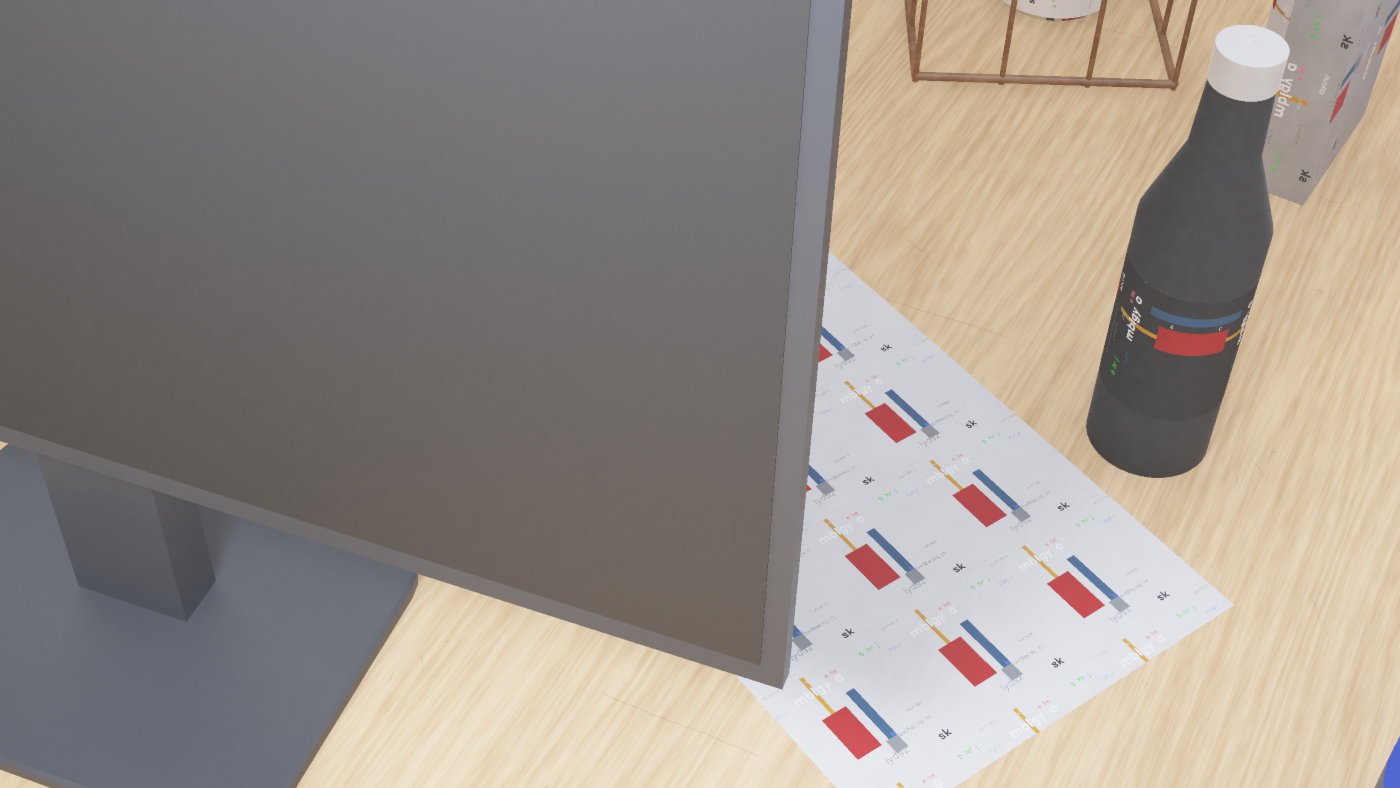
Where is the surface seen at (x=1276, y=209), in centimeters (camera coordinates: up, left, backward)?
(10.3, -32.2, -108.7)

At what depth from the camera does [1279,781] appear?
2.696ft

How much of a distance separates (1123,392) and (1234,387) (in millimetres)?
102

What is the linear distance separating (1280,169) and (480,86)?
64.7cm

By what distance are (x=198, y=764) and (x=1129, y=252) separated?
462 millimetres

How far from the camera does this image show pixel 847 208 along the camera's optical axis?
1.079 m

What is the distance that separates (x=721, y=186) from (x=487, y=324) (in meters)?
0.114

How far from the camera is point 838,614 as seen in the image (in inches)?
34.58

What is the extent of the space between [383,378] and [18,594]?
0.940 ft

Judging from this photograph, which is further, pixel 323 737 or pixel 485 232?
pixel 323 737

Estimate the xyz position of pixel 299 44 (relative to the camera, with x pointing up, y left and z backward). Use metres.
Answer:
(0.104, 0.119, -0.580)

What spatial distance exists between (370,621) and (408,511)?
152 mm

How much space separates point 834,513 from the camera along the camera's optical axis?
0.921 metres

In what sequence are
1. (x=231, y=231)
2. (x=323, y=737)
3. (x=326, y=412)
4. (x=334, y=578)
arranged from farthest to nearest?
(x=334, y=578) → (x=323, y=737) → (x=326, y=412) → (x=231, y=231)

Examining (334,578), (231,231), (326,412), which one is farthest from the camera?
(334,578)

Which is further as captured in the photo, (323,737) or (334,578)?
(334,578)

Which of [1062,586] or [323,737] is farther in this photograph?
[1062,586]

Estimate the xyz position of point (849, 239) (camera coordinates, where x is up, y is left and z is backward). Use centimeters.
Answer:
(8.4, -8.1, -106.1)

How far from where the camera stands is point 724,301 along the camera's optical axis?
1.932 ft

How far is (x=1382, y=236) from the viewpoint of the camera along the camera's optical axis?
3.521 ft

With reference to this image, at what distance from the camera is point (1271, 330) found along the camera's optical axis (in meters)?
1.018

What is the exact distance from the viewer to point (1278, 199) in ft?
3.588

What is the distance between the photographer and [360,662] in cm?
84.2
